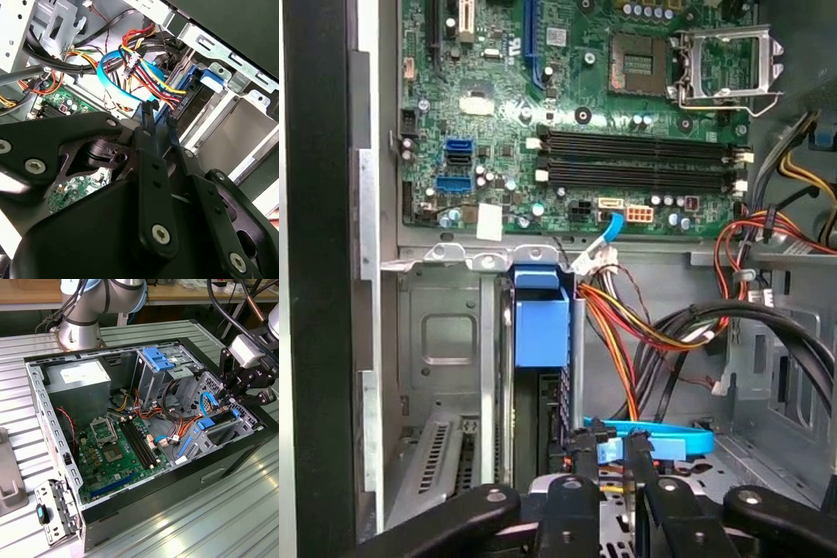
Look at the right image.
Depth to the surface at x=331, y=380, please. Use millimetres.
160 mm.

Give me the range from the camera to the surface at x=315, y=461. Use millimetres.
161 mm.

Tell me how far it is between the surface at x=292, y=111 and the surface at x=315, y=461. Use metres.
0.118 m.

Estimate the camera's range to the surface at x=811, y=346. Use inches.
9.9 in.

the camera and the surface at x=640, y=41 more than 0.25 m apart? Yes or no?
Yes.

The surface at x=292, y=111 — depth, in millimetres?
153 mm.

